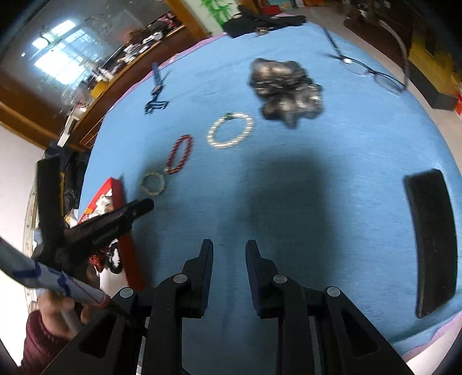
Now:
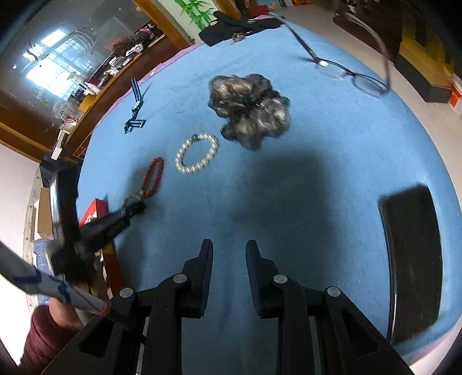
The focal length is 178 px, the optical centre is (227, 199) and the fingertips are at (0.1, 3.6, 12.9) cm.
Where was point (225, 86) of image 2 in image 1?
[265, 68]
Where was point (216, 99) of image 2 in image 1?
[257, 80]
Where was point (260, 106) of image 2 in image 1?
[298, 90]
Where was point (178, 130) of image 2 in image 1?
[208, 110]
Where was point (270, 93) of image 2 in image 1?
[306, 79]
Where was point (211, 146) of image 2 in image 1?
[247, 124]
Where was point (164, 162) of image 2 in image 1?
[193, 139]
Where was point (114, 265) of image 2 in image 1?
[131, 252]
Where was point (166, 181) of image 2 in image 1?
[196, 157]
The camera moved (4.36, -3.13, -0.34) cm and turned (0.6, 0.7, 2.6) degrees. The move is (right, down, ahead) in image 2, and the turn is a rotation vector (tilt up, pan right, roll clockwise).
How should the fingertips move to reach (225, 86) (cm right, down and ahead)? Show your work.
Same point in image 1: (265, 68)
Lens distortion: too large to triangulate
Depth by eye ≈ 18.6 cm
Right of the camera ≈ -0.3 cm
Down from the camera ≈ -13.8 cm
From the fingertips = (right, down, depth) − fingertips = (-0.3, -13.8, 18.6) − (0.1, 3.6, 12.9) = (-0.4, -17.4, 5.7) cm
Between the fingers? no
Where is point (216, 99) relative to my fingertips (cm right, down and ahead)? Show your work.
Same point in image 1: (257, 80)
Lens distortion: too large to triangulate
Depth by eye ≈ 20.1 cm
Right of the camera ≈ -1.4 cm
Down from the camera ≈ -12.7 cm
From the fingertips = (right, down, depth) − fingertips = (-1.4, -12.7, 20.1) − (0.1, 3.6, 12.9) = (-1.5, -16.3, 7.2) cm
Between the fingers? no
